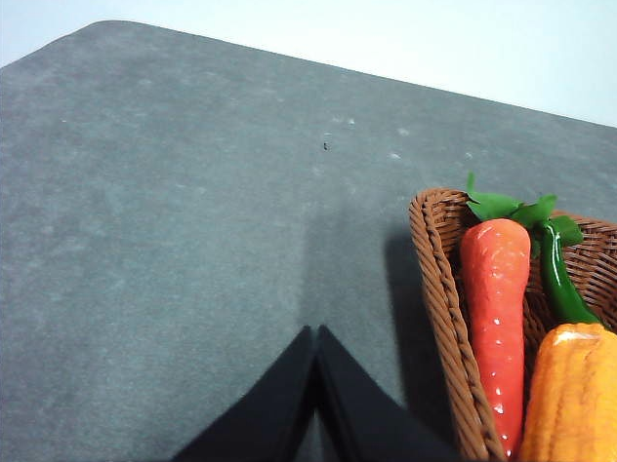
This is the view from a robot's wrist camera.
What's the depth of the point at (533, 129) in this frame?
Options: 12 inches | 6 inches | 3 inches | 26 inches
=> 26 inches
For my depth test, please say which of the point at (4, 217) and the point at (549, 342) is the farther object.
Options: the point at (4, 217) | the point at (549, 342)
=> the point at (4, 217)
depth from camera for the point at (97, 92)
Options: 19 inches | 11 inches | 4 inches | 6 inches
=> 19 inches
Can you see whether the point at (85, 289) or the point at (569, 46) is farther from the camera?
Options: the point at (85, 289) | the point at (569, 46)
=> the point at (569, 46)
